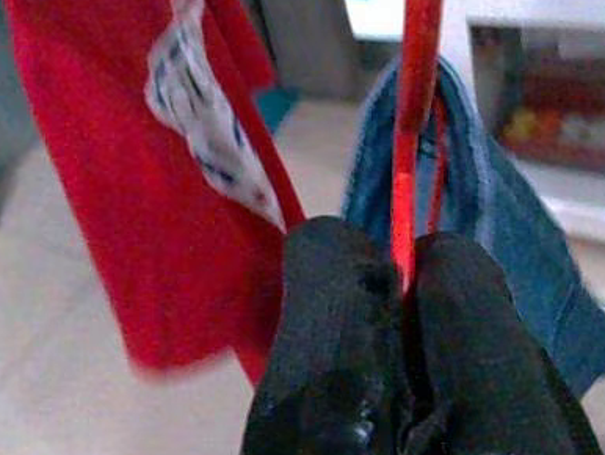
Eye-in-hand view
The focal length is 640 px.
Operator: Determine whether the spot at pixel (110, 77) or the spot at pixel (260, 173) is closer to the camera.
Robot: The spot at pixel (110, 77)
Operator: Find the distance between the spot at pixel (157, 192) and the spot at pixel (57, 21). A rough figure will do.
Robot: 0.09 m
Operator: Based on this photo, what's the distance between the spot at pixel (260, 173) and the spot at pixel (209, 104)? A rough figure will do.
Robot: 0.07 m
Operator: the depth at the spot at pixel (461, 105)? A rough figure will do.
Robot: 0.13 m
